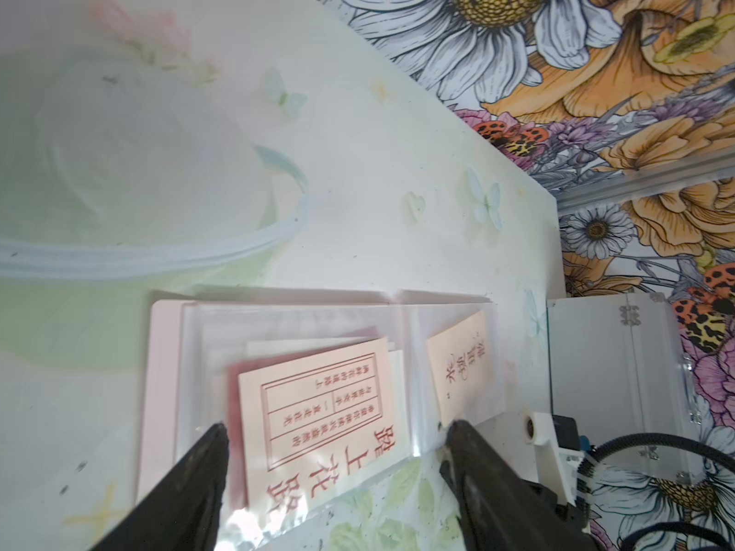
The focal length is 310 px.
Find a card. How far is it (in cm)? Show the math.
Position in the image: (324, 419)
Endpoints: (303, 358), (337, 495)
Size in pixels = sqrt((337 - 303)^2 + (495 - 358)^2) = 141 px
Real size ≈ 10.8 cm
Distance = focal length * real size / size in pixels = 310 * 10.8 / 141 = 23.7 cm
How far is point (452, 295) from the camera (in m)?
0.406
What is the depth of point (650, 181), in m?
0.628
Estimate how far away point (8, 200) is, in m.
0.162
